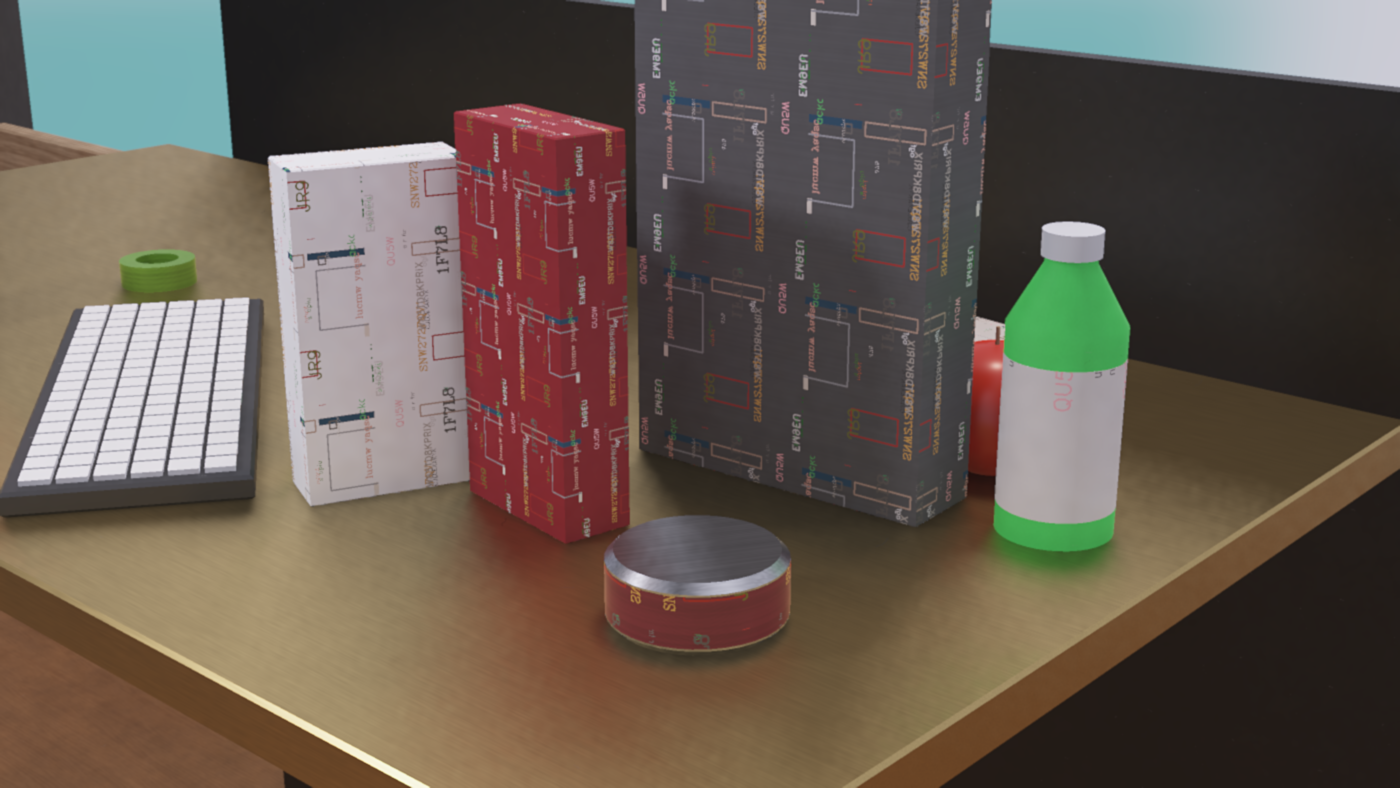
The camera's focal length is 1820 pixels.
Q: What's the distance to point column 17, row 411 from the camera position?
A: 110.9cm.
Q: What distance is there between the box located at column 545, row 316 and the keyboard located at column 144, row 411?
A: 31.1cm.
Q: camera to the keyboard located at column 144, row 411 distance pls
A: 106.7cm.
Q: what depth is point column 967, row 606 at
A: 84.9cm.
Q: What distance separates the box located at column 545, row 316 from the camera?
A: 88.9cm.
